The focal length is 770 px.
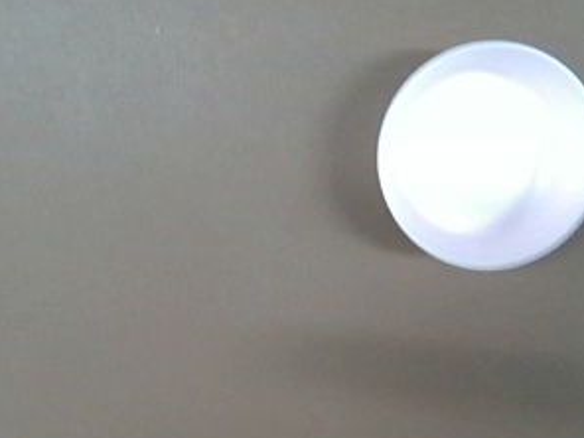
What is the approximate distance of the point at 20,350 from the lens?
1.558ft

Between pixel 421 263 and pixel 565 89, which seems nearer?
pixel 565 89

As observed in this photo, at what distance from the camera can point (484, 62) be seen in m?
0.427

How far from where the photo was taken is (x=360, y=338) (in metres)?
0.467

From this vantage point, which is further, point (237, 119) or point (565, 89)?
point (237, 119)

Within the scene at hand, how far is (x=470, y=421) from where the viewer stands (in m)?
0.469

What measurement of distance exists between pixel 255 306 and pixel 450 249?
12.2 cm

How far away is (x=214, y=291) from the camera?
467mm

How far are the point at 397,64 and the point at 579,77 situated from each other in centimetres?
10.5

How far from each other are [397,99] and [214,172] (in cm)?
11.5

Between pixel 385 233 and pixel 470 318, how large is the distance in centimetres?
7.4

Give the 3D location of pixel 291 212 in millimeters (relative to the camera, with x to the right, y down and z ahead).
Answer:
(-1, -3, 461)

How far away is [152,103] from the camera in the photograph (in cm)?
45.7

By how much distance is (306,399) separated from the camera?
47.2 centimetres

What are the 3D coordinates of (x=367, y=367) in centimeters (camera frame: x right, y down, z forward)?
(4.7, 9.3, 46.8)

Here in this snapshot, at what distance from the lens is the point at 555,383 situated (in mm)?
465

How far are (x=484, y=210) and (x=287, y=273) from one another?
12.2cm

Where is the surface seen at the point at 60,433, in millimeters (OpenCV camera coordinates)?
(-149, 138, 480)

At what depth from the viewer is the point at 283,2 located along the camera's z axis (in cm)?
44.9

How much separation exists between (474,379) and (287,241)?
14.4 centimetres
